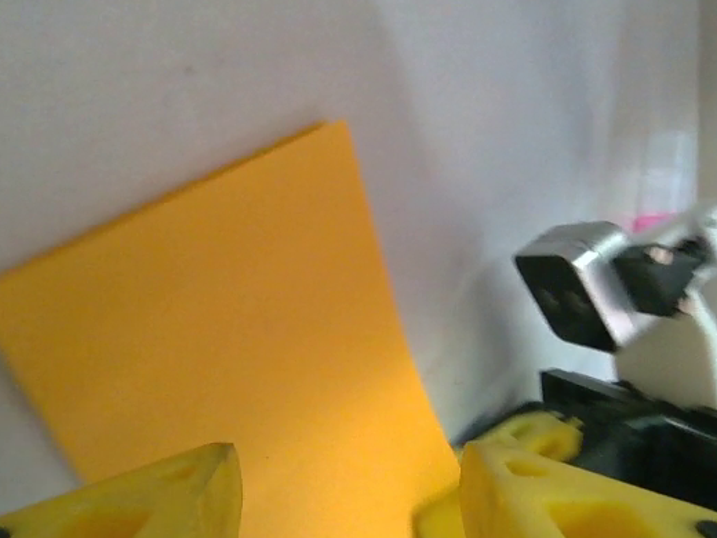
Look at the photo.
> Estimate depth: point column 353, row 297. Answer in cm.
16.8
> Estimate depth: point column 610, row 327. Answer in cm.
18.5
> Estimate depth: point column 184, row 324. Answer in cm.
12.5
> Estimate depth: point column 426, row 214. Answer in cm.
19.3
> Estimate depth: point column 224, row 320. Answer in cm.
13.3
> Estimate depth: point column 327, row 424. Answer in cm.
16.4
